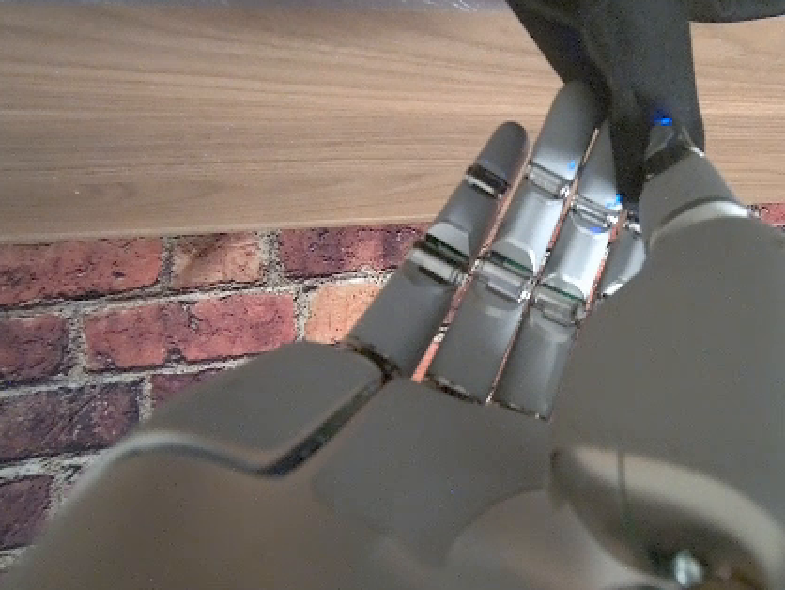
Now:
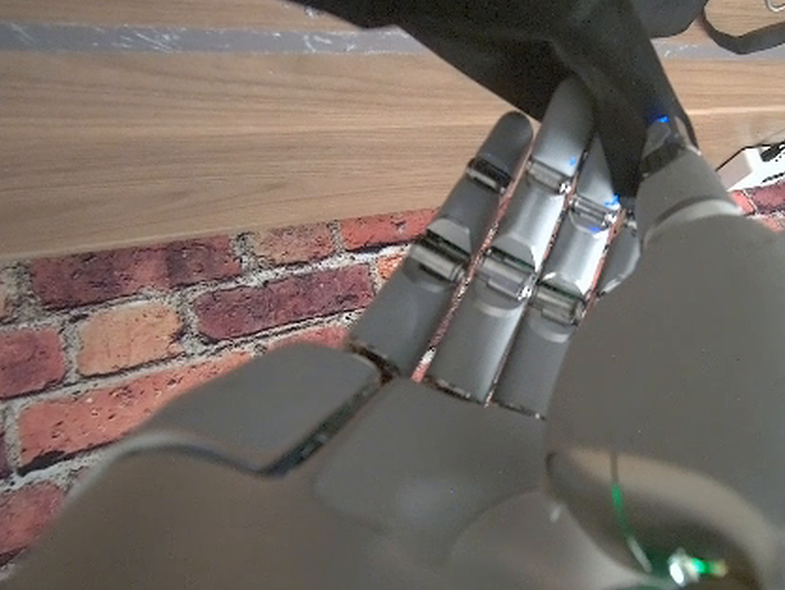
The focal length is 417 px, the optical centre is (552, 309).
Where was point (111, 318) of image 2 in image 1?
[335, 292]
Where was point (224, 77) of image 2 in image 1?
[502, 46]
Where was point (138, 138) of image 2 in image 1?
[402, 113]
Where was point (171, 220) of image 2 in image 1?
[398, 203]
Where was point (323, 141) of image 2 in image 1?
hidden
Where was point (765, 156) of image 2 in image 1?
out of view
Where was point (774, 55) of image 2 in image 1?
out of view
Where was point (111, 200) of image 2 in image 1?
[358, 178]
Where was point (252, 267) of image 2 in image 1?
hidden
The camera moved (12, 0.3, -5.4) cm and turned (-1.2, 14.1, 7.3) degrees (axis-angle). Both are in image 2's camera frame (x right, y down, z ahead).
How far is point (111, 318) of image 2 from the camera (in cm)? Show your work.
In image 1: (335, 292)
Lens distortion: small
With the camera's turn undone = (335, 292) rotated by (1.2, -14.1, -7.3) degrees = (181, 320)
Shift in x = 181 - 111 = 70 px
Pixels from centre = 181 - 552 = -371 px
Depth = (focal length * move right - pixels from centre * move ahead) / shift = (417 * 12 - (-371) * (-5.4)) / 70 = (5004 - 2003.4) / 70 = 3000.6 / 70 = 42.9 cm
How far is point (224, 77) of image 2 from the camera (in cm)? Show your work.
In image 1: (502, 46)
Lens distortion: small, but non-square pixels can throw off triangulation
Depth: about 29.7 cm
